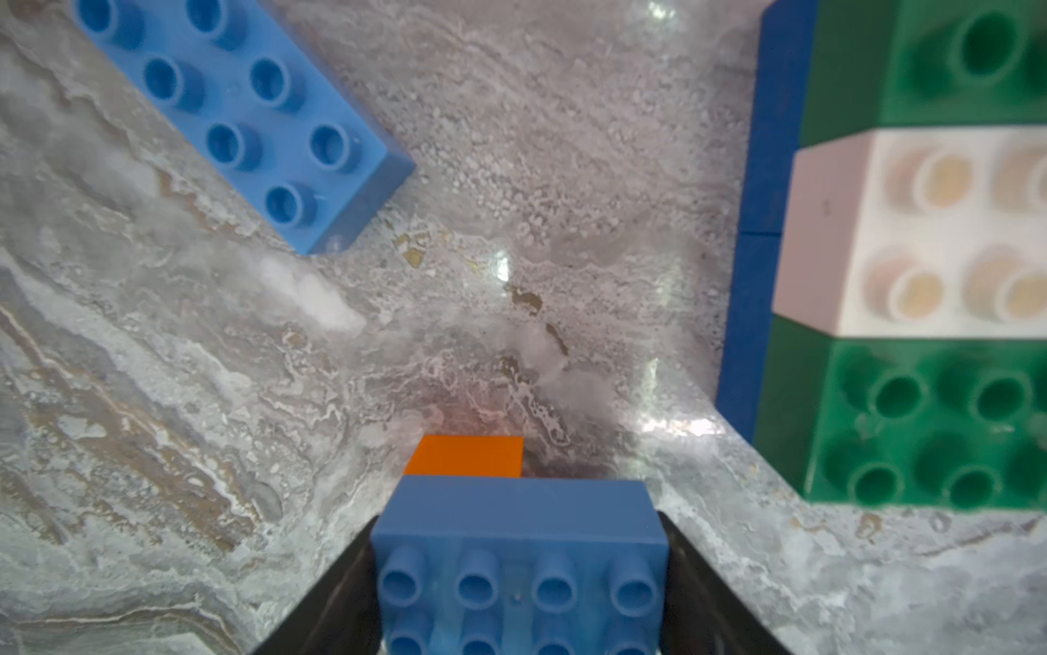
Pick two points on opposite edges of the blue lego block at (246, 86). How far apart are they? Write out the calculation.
Actual size ≈ 3.2 cm
Endpoints: (190, 142), (295, 39)
Apparent size = √((295 − 190)² + (142 − 39)²) = 147 px
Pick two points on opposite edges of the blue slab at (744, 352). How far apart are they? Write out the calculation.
Actual size ≈ 4.7 cm
Endpoints: (735, 428), (760, 235)
Apparent size = √((760 − 735)² + (428 − 235)²) = 195 px
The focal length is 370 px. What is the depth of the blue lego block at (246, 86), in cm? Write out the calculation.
Distance = focal length × actual size / apparent size = 370 × 3.2 / 147 = 8.1 cm
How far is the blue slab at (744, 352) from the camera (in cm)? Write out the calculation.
Distance = focal length × actual size / apparent size = 370 × 4.7 / 195 = 8.9 cm
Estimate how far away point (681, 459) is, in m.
0.113
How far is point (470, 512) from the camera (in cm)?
8.2
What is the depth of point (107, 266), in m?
0.109
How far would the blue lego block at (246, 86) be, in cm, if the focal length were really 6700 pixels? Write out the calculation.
Distance = focal length × actual size / apparent size = 6700 × 3.2 / 147 = 145.9 cm
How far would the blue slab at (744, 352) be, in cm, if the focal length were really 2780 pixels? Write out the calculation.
Distance = focal length × actual size / apparent size = 2780 × 4.7 / 195 = 67.0 cm
